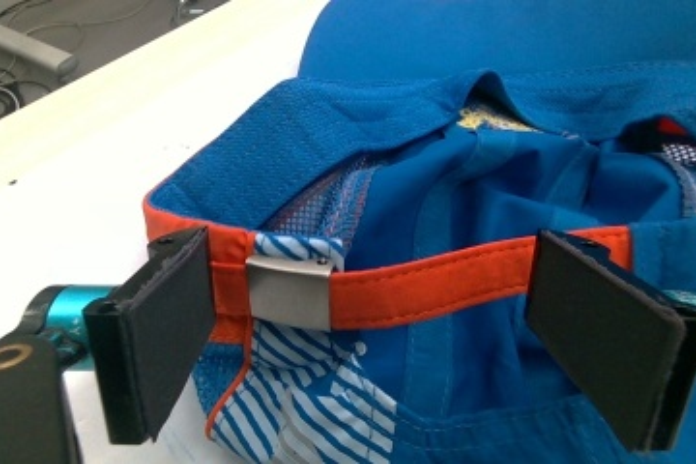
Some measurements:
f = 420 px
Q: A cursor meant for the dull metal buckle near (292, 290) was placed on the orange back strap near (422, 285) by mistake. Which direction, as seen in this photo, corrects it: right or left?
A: left
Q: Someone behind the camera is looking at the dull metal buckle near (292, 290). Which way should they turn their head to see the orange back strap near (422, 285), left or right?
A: right
